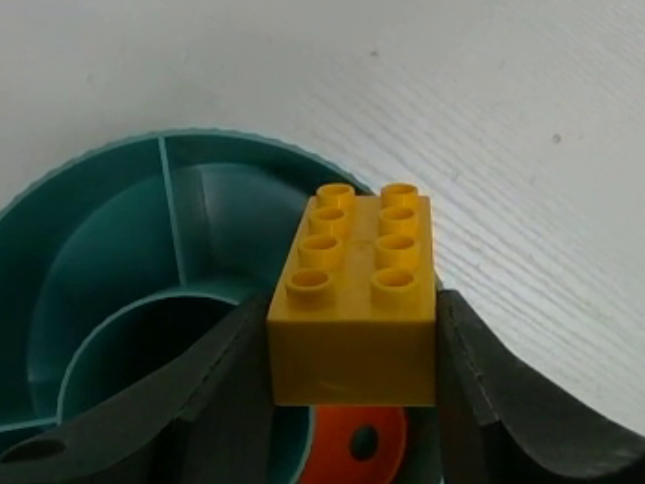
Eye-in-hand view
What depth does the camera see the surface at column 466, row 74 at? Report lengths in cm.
around 30.9 cm
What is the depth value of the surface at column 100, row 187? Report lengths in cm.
around 23.4 cm
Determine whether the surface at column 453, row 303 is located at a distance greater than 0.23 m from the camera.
no
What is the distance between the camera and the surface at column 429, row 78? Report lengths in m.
around 0.309 m
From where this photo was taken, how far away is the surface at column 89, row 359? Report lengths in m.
around 0.191 m
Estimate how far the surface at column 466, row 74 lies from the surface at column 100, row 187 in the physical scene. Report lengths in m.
around 0.161 m
